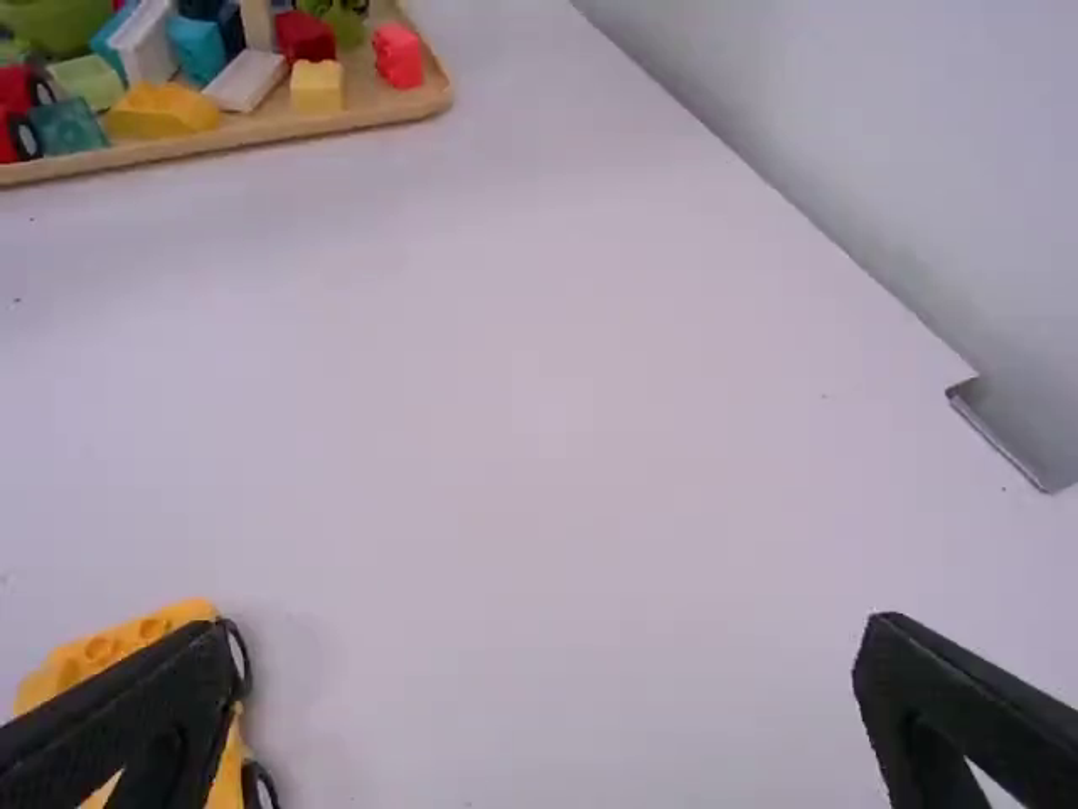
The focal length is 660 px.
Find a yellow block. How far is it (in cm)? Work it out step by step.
Location: (315, 85)
Opposite edges: (290, 85), (342, 85)
Size in pixels = 342 − 290 = 52 px
Physical size ≈ 3.4 cm
Distance = focal length × physical size / size in pixels = 660 × 3.4 / 52 = 43.2 cm
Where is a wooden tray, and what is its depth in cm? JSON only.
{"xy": [373, 101], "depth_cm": 46.2}
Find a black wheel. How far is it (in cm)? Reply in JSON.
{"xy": [27, 144], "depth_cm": 38.6}
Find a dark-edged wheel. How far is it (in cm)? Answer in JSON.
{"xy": [260, 776], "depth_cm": 19.3}
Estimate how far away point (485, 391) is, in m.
0.31
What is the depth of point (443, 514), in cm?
27.2
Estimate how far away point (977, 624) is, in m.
0.26
